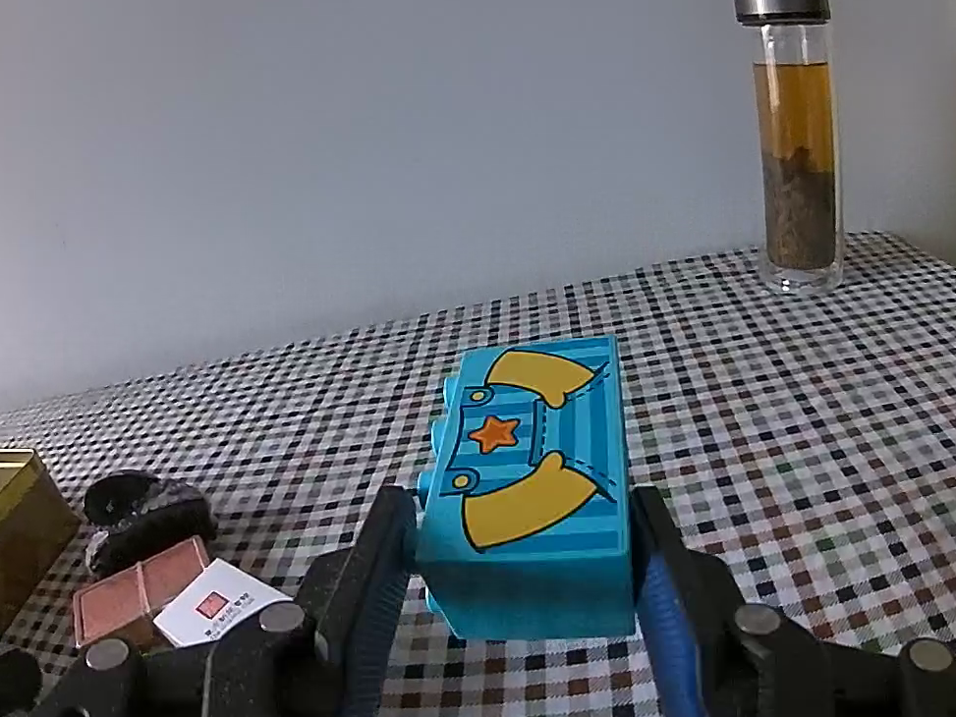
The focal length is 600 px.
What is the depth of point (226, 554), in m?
0.242
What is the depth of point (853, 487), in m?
0.209
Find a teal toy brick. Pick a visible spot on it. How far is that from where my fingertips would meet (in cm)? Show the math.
Where the fingertips would meet: at (519, 509), depth ≈ 12.9 cm
Teal toy brick: at (526, 545), depth ≈ 9.7 cm
Ahead = object depth − fingertip depth = 9.7 − 12.9 = -3.2 cm
Right of the fingertips ≈ 0.1 cm
Down from the fingertips ≈ -0.3 cm
Distance = √(ahead² + right² + down²) = √((-3.2)² + 0.1² + (-0.3)²) = 3.2 cm
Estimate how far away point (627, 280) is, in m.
0.439
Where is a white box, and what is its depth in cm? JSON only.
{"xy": [220, 598], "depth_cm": 18.3}
